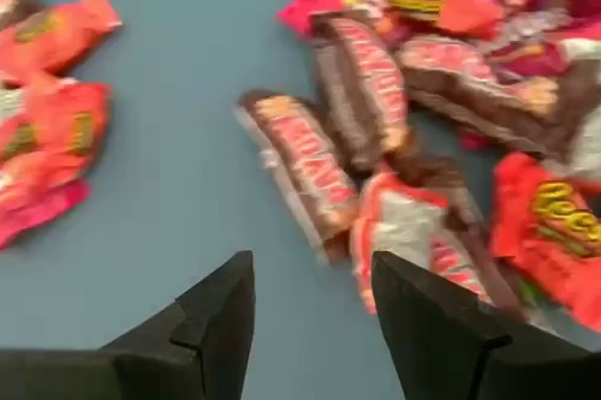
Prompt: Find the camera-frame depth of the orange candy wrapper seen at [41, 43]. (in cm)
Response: 23

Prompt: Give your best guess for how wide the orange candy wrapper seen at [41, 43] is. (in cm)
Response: 4

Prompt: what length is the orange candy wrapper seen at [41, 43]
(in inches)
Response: 3

